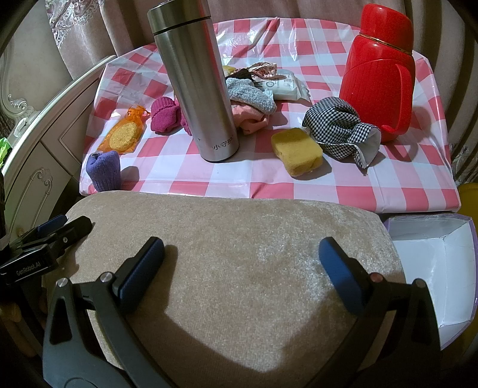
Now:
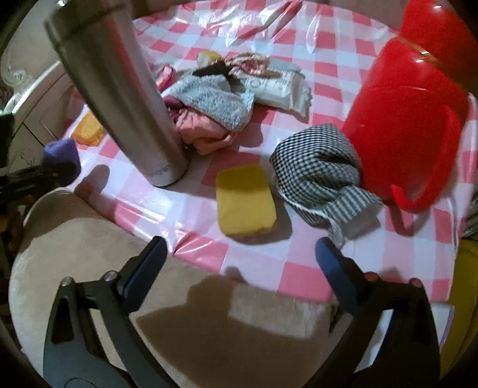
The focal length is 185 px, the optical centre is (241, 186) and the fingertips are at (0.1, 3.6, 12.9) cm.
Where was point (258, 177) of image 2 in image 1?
[300, 133]
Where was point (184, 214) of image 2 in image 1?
[250, 173]
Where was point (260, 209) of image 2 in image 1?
[311, 147]
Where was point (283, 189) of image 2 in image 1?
[318, 138]
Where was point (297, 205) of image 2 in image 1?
[331, 144]
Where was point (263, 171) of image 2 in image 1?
[301, 129]
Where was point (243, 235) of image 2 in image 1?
[303, 170]
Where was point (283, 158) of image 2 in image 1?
[313, 117]
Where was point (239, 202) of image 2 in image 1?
[295, 147]
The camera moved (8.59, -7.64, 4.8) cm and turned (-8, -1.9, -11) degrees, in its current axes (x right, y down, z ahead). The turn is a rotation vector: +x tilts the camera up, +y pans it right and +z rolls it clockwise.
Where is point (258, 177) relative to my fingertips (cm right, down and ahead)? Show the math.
Match in image 1: (300, 133)
Lens distortion: too large to triangulate
Depth ≈ 16.8 cm
Right of the camera = (x − centre x) × depth / focal length = (258 − 241) × 16.8 / 185 = 1.5 cm
Down from the camera = (y − centre y) × depth / focal length = (177 − 186) × 16.8 / 185 = -0.8 cm
Offset = (right, down, depth) − fingertips = (1.5, -0.8, 16.8) − (0.1, 3.6, 12.9) = (1.4, -4.4, 3.9) cm
Between the fingers? no
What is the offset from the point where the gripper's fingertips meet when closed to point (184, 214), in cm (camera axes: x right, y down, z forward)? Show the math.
Match in image 1: (250, 173)
Lens distortion: small
With the camera's turn undone = (250, 173) rotated by (8, 1.9, 11) degrees = (261, 149)
Parallax in x = 261 − 184 = 77 px
Pixels from centre = 261 − 241 = 20 px
Depth = (focal length × move right − pixels from centre × move ahead) / parallax = (185 × 8.59 − 20 × 4.8) / 77 = (1589.15 − 96) / 77 = 1493.15 / 77 = 19.4 cm
Right of the camera ≈ -6.3 cm
Down from the camera ≈ 3.1 cm
Offset = (right, down, depth) − fingertips = (-6.3, 3.1, 19.4) − (0.1, 3.6, 12.9) = (-6.4, -0.5, 6.5) cm
Between the fingers? no
